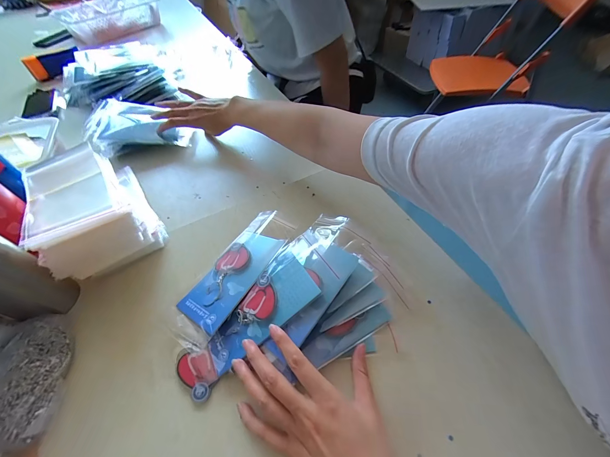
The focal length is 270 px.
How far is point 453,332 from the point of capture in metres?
0.29

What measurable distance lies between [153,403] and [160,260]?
0.578 feet

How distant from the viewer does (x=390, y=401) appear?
262mm

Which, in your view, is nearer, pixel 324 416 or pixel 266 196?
pixel 324 416

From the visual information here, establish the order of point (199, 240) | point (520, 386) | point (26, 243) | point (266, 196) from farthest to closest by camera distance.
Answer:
point (266, 196) → point (199, 240) → point (26, 243) → point (520, 386)

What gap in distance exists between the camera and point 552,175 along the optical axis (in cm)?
17.1

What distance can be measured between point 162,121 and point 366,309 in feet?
1.75

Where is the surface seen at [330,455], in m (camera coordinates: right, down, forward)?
(0.020, 0.179, 0.210)

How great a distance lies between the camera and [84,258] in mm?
317

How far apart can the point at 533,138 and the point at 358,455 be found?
0.884 feet

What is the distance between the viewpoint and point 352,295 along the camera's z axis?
305 mm

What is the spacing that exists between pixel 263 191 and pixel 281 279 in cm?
19.2

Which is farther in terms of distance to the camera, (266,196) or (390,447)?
(266,196)

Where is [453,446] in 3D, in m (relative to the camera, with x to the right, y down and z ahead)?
(0.132, 0.194, 0.237)

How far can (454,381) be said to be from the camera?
26.5 cm

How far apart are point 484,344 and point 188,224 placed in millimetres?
411

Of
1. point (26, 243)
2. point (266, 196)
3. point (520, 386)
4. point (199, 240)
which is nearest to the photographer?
point (520, 386)

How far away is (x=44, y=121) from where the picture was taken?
54.9 centimetres

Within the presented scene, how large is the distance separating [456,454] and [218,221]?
38.6 centimetres

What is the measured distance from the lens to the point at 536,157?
18.2 centimetres

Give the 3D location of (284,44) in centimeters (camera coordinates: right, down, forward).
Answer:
(-5.9, -54.5, 79.1)

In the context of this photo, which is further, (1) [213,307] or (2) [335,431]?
(1) [213,307]

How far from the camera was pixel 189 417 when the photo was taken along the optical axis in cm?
26.0
